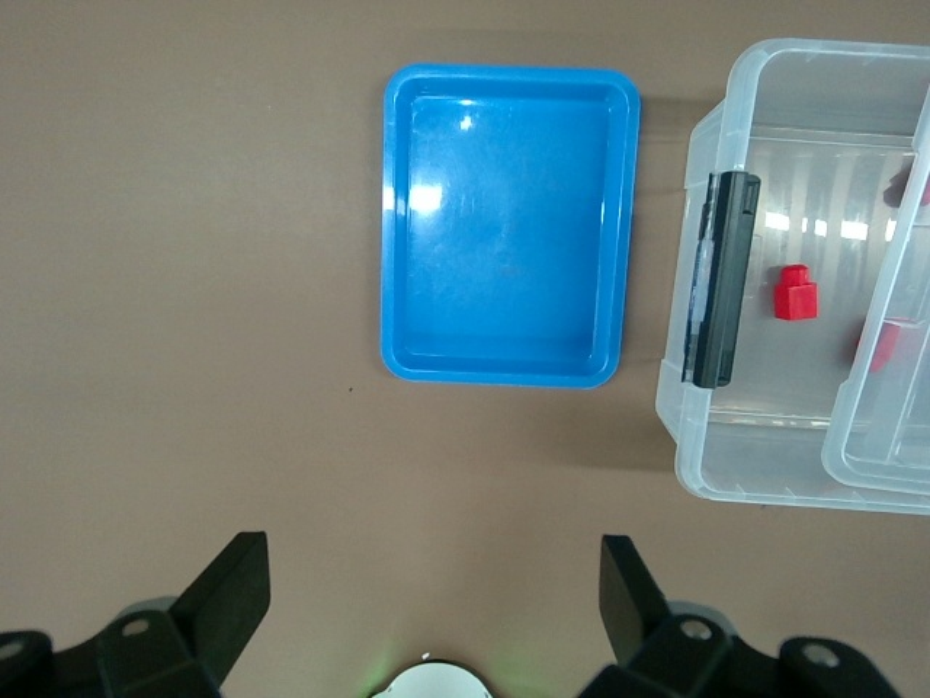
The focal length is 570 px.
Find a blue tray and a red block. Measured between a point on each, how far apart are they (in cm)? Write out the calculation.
Blue tray: pixel (512, 160), depth ≈ 61.2 cm
Red block: pixel (795, 294), depth ≈ 59.7 cm
Gap across the image ≈ 33.5 cm
Depth gap = 61.2 - 59.7 = 1.5 cm
Distance = √(gap across the image² + depth gap²) = √(33.5² + 1.5²) = 33.5 cm
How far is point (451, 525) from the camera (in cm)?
69.5
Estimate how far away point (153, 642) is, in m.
0.10
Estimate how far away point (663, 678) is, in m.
0.09
